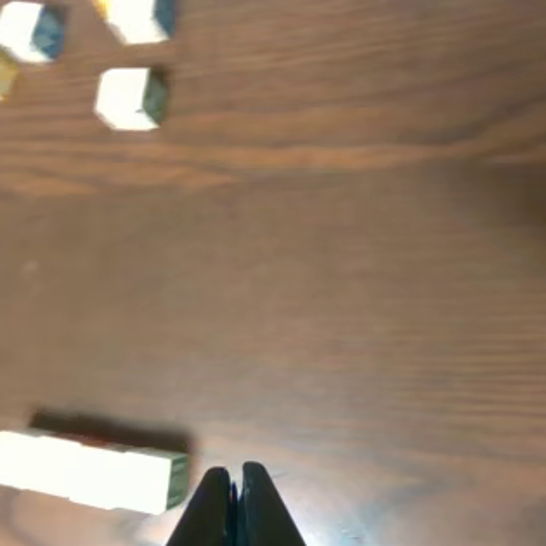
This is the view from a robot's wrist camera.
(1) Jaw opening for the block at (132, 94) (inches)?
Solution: Roughly 1.8 inches.
